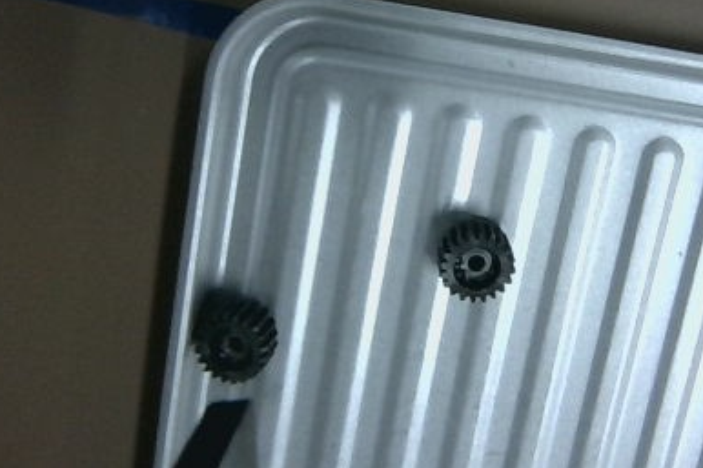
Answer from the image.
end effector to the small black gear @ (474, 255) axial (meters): 0.08
